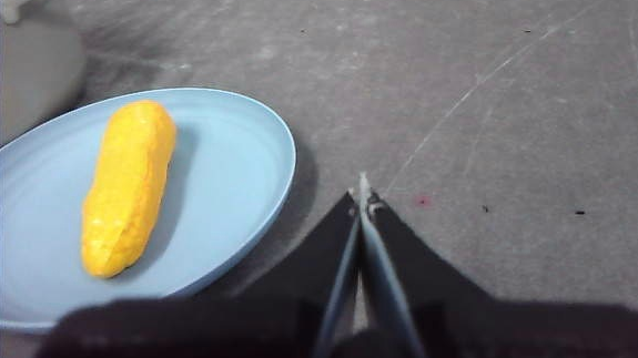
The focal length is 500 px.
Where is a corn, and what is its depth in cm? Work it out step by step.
Position in the image: (125, 185)
Endpoints: (93, 180), (161, 199)
Size in pixels = √((161 − 93)² + (199 − 180)²) = 71 px
Real size ≈ 3.8 cm
Distance from the camera = focal length × real size / size in pixels = 500 × 3.8 / 71 = 26.8 cm
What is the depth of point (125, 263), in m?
0.254
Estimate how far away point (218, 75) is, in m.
0.444
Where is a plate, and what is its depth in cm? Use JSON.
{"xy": [236, 174], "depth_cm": 32.2}
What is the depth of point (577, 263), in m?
0.258
